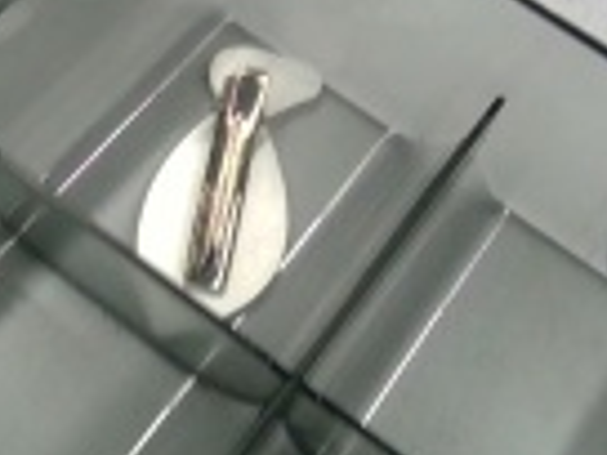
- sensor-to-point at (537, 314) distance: 7 in
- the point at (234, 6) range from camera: 7 in
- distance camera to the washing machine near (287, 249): not in this picture
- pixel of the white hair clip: (220, 194)
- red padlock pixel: can't see any red padlock
